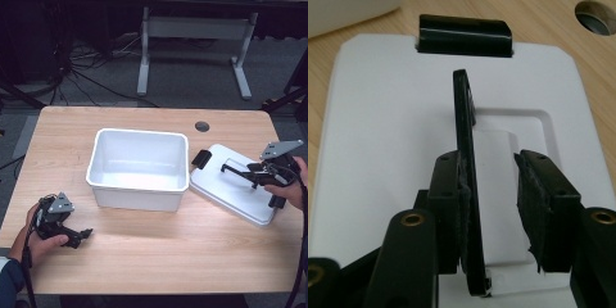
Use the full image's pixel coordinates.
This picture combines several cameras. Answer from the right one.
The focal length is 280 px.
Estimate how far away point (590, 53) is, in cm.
26.6
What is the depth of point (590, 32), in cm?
27.8
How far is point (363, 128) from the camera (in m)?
0.17
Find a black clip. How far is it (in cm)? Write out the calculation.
Location: (465, 35)
Endpoints: (419, 33), (513, 39)
Size in the image = √((513 - 419)² + (39 - 33)²) = 94 px
Physical size ≈ 6.7 cm
Depth = focal length × physical size / size in the image = 280 × 6.7 / 94 = 20.0 cm
